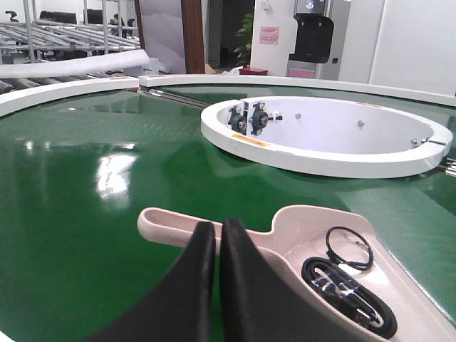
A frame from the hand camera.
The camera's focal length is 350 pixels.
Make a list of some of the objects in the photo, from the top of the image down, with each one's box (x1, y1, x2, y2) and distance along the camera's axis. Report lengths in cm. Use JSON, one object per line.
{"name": "beige plastic tray", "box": [138, 205, 456, 342], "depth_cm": 41.3}
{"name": "black cable loop", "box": [326, 226, 373, 271], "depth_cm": 39.6}
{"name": "black cable loop", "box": [301, 256, 398, 338], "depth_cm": 33.3}

